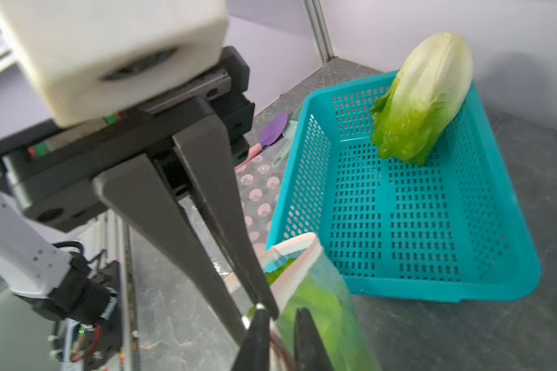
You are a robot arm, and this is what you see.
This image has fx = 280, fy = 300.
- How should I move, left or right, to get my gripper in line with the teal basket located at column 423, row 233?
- Right
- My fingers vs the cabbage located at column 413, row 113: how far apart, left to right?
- 190 millimetres to the right
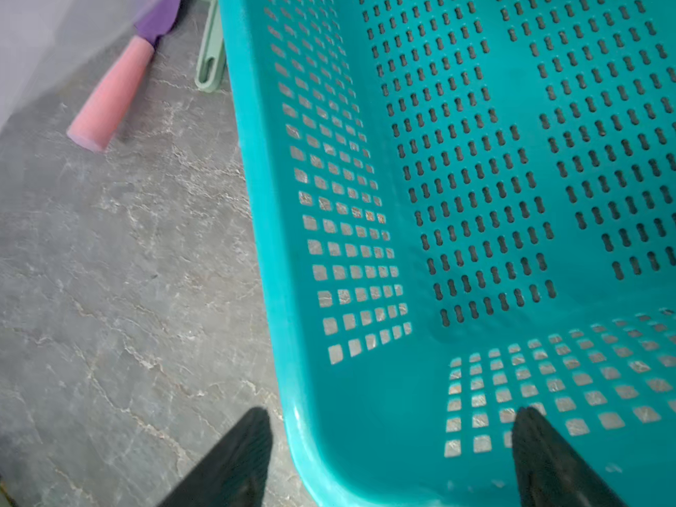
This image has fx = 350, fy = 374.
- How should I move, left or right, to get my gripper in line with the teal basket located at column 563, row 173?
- Right
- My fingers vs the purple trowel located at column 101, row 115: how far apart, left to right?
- 242 millimetres to the left
